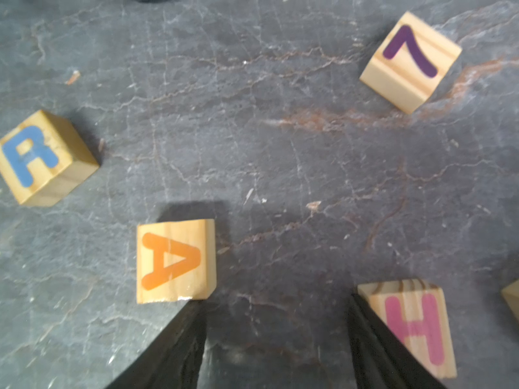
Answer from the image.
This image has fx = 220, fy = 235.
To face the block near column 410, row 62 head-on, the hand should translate 0.059 metres right and 0.091 metres up.
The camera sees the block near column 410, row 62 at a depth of 0.098 metres.
